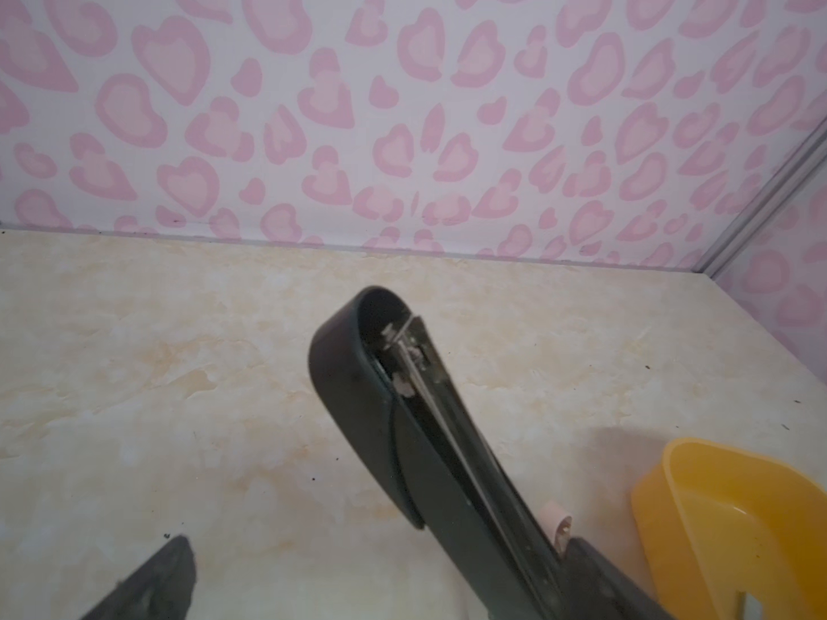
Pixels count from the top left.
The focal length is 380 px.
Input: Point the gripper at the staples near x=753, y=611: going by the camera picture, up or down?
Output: Should be down.
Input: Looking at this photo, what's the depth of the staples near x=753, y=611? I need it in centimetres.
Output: Depth: 31.0 centimetres.
